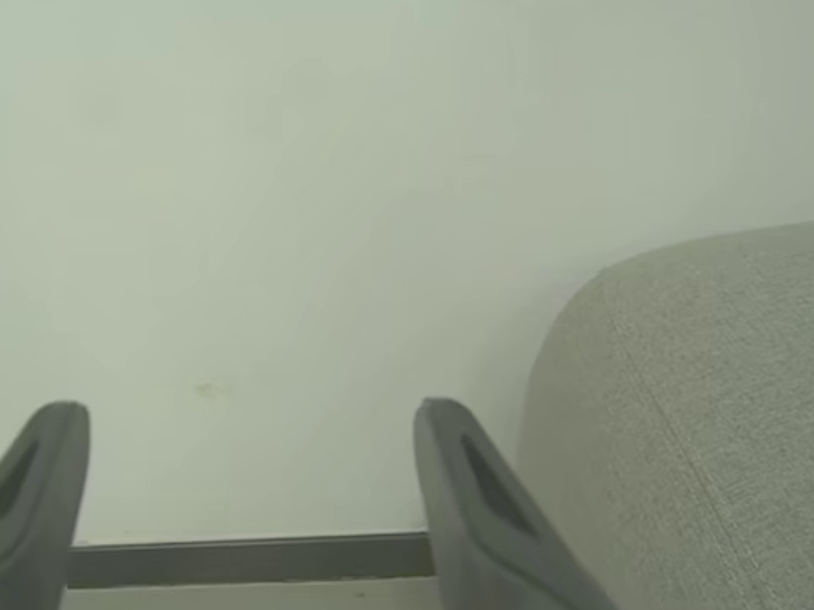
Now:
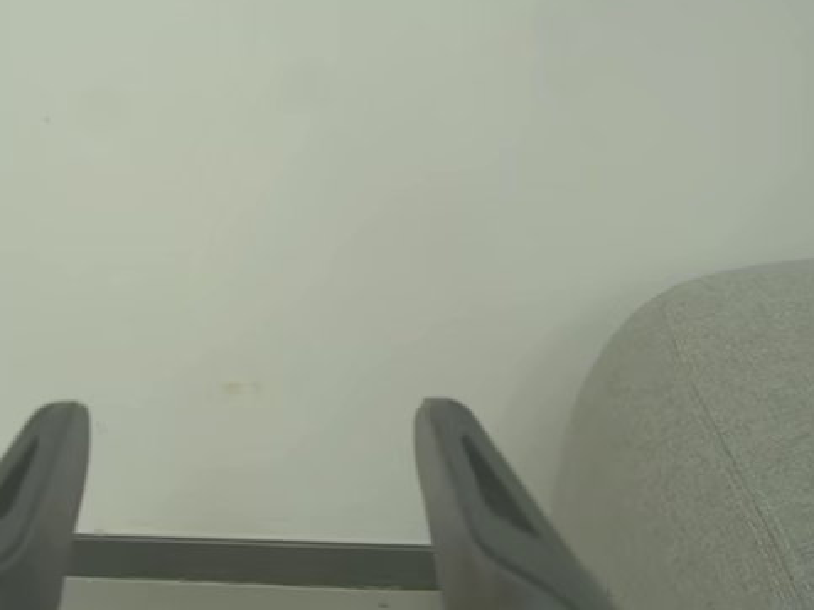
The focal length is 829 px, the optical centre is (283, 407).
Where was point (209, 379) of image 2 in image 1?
[178, 385]
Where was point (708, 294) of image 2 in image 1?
[641, 270]
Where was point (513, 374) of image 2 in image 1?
[473, 359]
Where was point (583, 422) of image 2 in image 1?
[535, 399]
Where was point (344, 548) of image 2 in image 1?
[320, 540]
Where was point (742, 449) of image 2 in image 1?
[674, 408]
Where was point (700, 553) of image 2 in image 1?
[641, 506]
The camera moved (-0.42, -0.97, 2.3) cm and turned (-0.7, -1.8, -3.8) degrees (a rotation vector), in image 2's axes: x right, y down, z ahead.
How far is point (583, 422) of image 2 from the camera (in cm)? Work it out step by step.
In image 1: (535, 399)
Lens distortion: small
Corrected for the turn = (535, 399) rotated by (0.7, 1.8, 3.8) degrees = (564, 407)
Shift in x = 564 - 583 = -19 px
Pixels from centre = 564 - 283 = 281 px
Depth = (focal length · move right - pixels from centre · move ahead) / shift = (829 · (-0.42) - 281 · 2.3) / (-19) = (-348.18 - 646.3) / (-19) = -994.48 / (-19) = 52.3 cm
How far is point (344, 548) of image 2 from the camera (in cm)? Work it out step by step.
In image 1: (320, 540)
Lens distortion: small
Corrected for the turn = (320, 540) rotated by (0.7, 1.8, 3.8) degrees = (337, 533)
Shift in y = 533 - 548 = -15 px
Pixels from centre = 533 - 407 = 126 px
Depth = (focal length · move down - pixels from centre · move ahead) / shift = (829 · (-0.97) - 126 · 2.3) / (-15) = (-804.13 - 289.8) / (-15) = -1093.93 / (-15) = 72.9 cm
